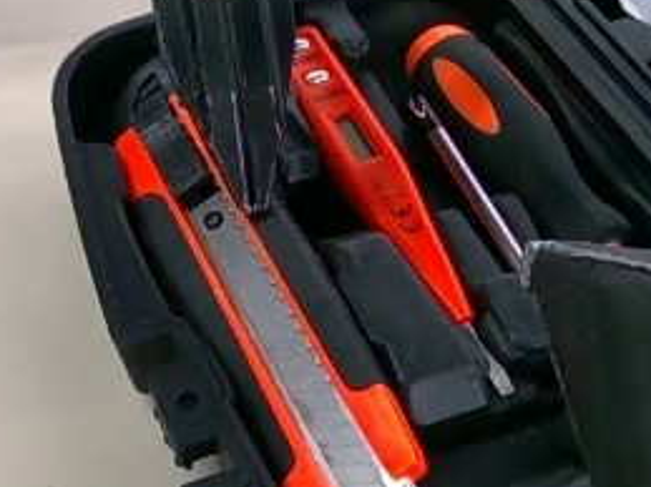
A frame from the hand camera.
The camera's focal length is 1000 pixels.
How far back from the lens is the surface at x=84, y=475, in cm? Roughly 22.5cm from the viewpoint.
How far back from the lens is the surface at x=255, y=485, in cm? Roughly 20.3cm from the viewpoint.
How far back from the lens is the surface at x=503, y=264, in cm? Roughly 25.1cm from the viewpoint.
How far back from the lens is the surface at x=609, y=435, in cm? Roughly 9.3cm from the viewpoint.
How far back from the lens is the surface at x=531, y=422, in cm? Roughly 23.2cm from the viewpoint.
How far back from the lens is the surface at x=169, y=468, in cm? Roughly 22.9cm from the viewpoint.
